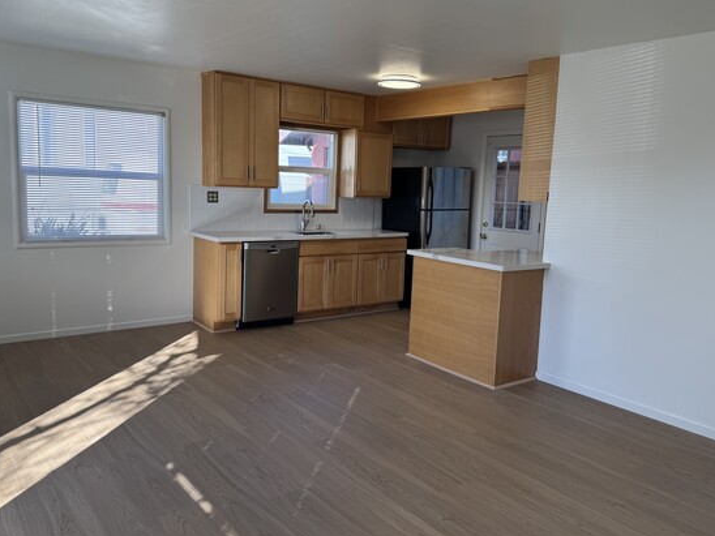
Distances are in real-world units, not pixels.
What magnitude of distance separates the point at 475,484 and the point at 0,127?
4263mm

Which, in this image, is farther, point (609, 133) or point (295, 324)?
point (295, 324)

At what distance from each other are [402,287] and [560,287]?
2556 mm

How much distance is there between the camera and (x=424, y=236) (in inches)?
252

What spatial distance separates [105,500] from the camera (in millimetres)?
2492

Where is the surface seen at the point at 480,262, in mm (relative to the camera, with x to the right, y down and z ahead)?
(869, -38, 4031)

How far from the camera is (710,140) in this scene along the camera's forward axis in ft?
10.8

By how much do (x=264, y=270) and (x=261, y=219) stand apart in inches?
32.1

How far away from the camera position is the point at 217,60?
4.69m

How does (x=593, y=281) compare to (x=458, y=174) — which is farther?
(x=458, y=174)

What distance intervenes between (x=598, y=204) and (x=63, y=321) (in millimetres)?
4352

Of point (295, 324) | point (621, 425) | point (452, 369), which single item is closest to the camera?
point (621, 425)

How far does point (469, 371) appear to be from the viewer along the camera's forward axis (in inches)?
166

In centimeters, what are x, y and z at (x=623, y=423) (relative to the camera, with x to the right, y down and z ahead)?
(165, 96, 357)

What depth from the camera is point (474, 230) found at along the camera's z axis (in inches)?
268

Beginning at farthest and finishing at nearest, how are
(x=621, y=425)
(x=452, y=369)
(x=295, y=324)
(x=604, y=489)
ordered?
1. (x=295, y=324)
2. (x=452, y=369)
3. (x=621, y=425)
4. (x=604, y=489)

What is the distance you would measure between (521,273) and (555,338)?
0.58m

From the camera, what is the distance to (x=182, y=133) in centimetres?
529

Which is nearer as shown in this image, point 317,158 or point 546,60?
point 546,60

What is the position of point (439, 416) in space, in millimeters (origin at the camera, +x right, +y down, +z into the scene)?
(501, 912, 3535)

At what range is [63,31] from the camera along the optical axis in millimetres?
3903

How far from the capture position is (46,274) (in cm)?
474

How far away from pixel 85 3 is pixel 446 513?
3.28 m
